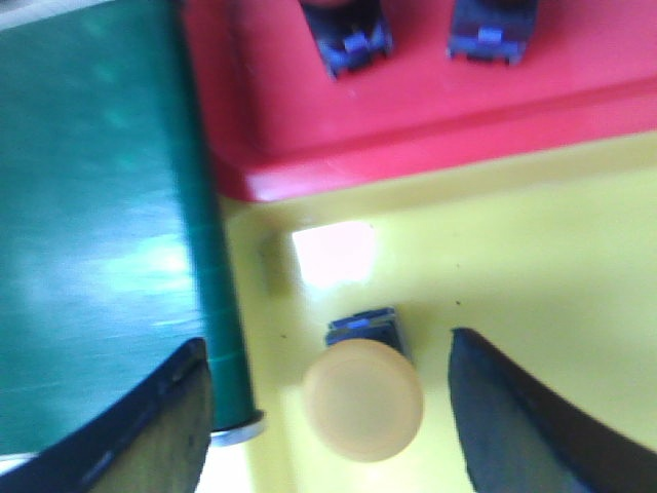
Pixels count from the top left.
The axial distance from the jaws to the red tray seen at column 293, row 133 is 0.144 meters.
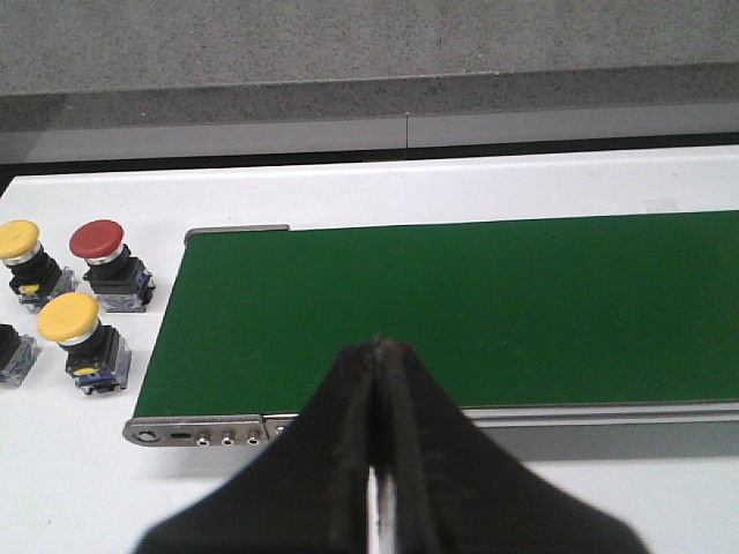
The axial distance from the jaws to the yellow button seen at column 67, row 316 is 0.237 meters.
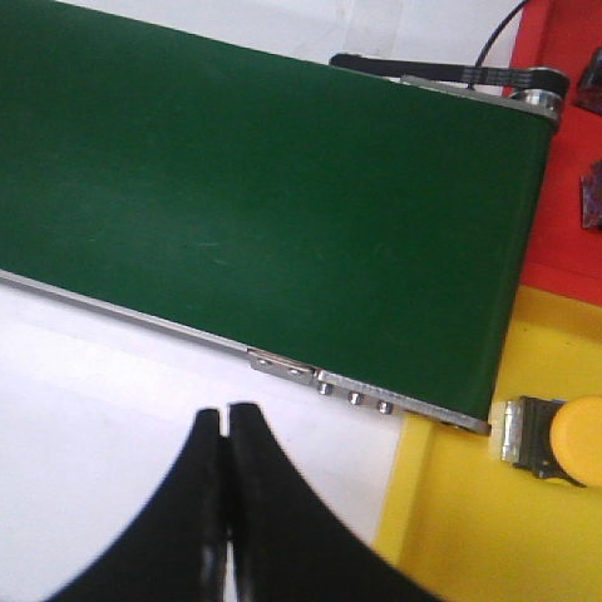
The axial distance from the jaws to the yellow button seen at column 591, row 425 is 0.118 meters.
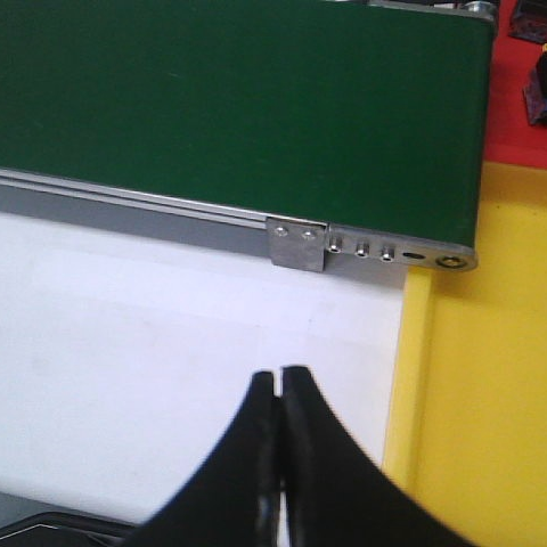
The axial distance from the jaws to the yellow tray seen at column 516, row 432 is 0.160 meters.
